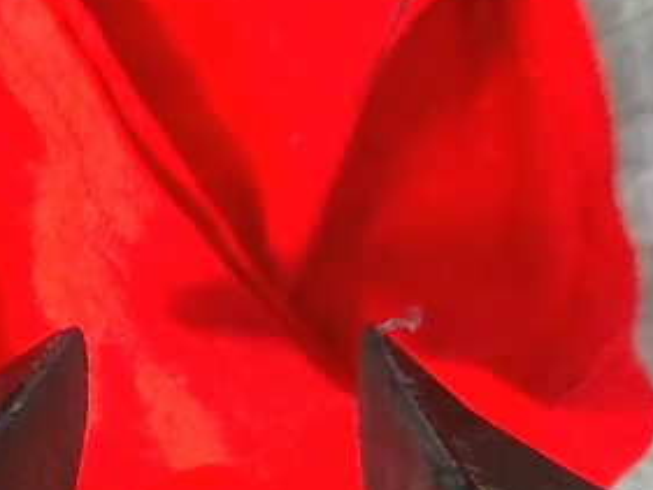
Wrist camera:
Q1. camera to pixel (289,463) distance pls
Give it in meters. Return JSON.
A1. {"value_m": 0.179}

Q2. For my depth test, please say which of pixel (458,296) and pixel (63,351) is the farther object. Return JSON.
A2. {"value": "pixel (458,296)"}

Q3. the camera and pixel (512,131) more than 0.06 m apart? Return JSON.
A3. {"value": true}

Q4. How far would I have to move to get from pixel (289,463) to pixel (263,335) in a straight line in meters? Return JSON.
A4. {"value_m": 0.029}

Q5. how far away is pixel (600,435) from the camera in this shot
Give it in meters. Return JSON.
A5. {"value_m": 0.160}

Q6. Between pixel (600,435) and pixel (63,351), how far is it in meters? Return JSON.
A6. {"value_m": 0.091}

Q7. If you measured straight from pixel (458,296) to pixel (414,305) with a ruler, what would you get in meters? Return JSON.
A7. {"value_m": 0.008}

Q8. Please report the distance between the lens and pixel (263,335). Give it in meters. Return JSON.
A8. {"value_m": 0.167}

